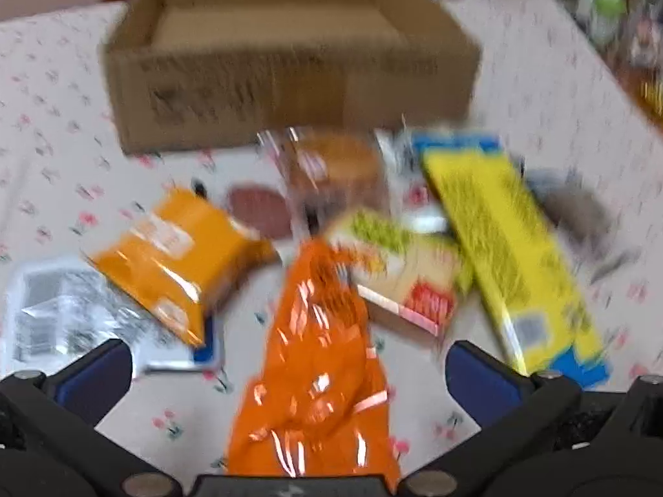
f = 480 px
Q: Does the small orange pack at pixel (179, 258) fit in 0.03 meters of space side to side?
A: nope
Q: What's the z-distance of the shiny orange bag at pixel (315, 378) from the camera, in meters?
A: I'd say 0.198 meters.
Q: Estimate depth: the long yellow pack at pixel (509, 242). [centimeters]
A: Close to 24.4 centimeters.
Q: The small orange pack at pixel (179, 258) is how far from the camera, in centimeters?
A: The camera is 21.9 centimeters from the small orange pack at pixel (179, 258).
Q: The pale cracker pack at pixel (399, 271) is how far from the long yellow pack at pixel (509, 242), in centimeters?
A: roughly 6.6 centimeters
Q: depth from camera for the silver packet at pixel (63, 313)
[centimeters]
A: I'd say 22.4 centimeters.
